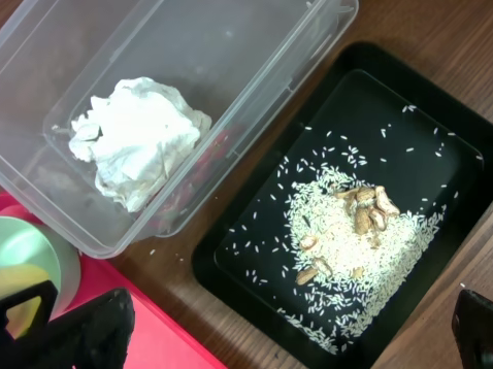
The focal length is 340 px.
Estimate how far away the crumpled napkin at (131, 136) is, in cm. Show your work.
Real size ≈ 11.8 cm
Edges: (94, 180), (173, 87)
Apparent size = √((173 − 94)² + (180 − 87)²) = 122 px
Depth = focal length × real size / apparent size = 340 × 11.8 / 122 = 32.9 cm
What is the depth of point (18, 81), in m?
0.294
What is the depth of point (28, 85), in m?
0.306
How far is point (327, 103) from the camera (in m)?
0.339
